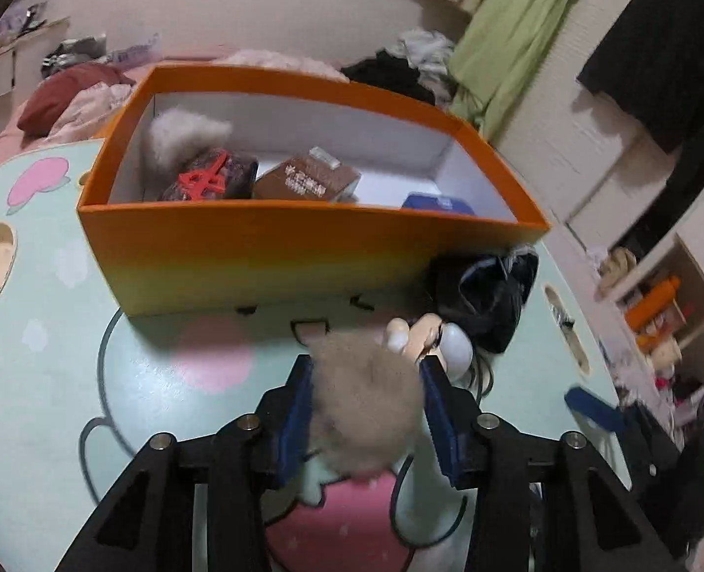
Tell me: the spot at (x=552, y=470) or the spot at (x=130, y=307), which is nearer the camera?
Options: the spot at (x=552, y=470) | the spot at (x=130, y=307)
the spot at (x=552, y=470)
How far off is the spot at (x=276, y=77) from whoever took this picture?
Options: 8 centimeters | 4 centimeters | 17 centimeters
17 centimeters
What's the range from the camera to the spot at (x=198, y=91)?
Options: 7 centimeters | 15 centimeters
15 centimeters
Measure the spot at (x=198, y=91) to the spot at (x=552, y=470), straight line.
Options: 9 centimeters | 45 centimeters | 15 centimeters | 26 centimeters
26 centimeters
